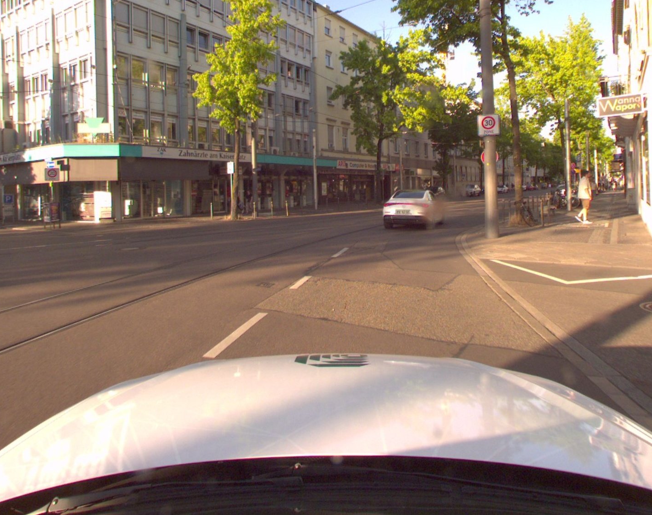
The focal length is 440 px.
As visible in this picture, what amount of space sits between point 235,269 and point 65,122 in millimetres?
23218

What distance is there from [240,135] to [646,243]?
83.9ft

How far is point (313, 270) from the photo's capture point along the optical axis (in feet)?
27.9

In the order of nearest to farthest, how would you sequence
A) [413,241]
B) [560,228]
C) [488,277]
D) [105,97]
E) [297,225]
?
[488,277]
[413,241]
[560,228]
[297,225]
[105,97]

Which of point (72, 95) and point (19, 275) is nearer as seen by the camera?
point (19, 275)

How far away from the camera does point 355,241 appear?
13.0 metres

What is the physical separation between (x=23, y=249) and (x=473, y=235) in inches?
541

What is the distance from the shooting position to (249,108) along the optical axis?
23697 millimetres

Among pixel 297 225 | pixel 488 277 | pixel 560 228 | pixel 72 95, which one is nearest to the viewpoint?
pixel 488 277

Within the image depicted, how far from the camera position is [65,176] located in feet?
68.4

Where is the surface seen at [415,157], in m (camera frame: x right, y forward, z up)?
(11.62, 56.69, 12.88)

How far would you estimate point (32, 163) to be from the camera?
22.7 m

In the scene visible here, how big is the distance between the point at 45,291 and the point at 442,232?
37.2ft

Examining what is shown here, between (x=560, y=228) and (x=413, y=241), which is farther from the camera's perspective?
(x=560, y=228)

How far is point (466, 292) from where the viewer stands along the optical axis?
264 inches

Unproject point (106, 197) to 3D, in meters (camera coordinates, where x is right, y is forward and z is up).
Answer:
(-11.60, 23.13, 3.15)

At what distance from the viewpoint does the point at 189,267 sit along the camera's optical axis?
9.04 m

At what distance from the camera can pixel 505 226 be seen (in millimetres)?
16153

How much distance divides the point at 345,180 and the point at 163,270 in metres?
42.6

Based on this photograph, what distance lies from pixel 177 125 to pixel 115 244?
15075 mm

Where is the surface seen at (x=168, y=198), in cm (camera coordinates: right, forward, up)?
(-967, 2692, 361)

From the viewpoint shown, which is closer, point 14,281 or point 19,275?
point 14,281

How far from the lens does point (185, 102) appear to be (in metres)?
26.4
